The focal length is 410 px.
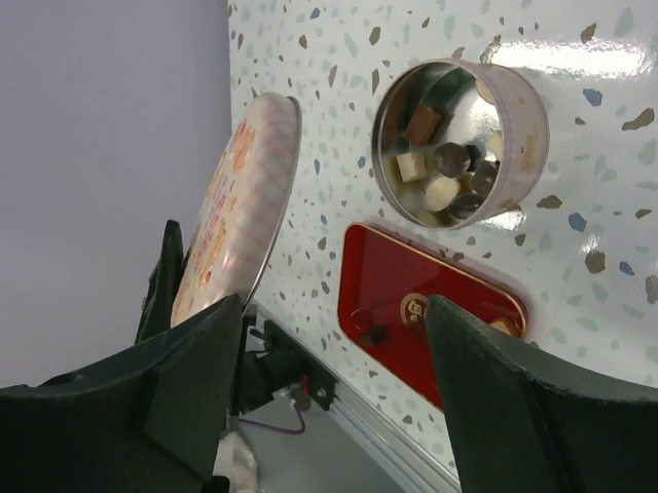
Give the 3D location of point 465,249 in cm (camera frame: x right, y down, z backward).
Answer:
(12.5, -0.4, -39.6)

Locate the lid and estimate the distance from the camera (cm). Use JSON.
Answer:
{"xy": [231, 200], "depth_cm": 16.0}

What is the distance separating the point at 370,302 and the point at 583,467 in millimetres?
466

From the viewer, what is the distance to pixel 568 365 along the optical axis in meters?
0.08

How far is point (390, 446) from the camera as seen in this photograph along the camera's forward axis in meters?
0.56

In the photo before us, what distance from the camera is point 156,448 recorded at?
7.7 cm

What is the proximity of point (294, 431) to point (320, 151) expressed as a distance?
1.781 feet

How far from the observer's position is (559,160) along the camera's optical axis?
0.31 m

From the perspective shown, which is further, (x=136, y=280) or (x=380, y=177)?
(x=136, y=280)

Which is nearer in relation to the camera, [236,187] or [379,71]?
[236,187]

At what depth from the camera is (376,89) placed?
438 millimetres

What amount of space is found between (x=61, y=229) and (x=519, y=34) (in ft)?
2.28

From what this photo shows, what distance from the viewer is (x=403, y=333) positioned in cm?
48.7

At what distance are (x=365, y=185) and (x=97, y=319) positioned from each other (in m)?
0.58

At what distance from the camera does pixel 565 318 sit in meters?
0.34

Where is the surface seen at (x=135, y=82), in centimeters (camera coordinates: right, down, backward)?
(-32.3, -27.2, -64.0)

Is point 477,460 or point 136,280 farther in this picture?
point 136,280

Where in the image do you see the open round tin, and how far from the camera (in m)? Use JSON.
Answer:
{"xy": [468, 139], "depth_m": 0.362}

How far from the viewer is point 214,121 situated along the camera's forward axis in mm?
742
